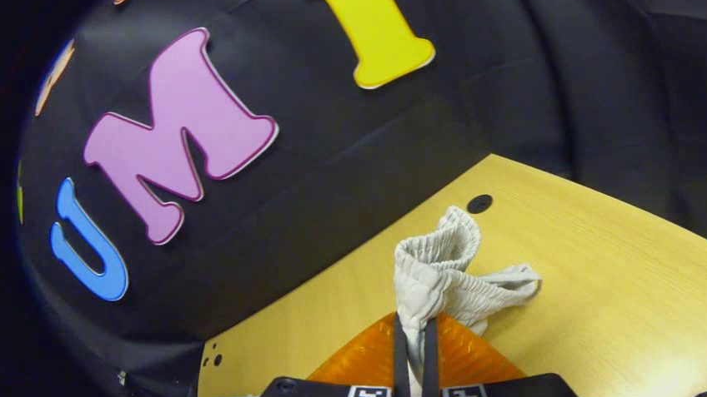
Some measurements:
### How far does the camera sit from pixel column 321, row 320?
Maybe 0.463 meters.

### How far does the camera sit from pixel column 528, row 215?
Maybe 0.350 meters.

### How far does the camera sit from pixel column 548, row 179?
Maybe 0.379 meters.

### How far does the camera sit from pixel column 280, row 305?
Maybe 0.599 meters.

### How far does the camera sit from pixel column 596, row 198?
Maybe 0.273 meters.

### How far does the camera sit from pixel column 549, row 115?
Maybe 0.460 meters.

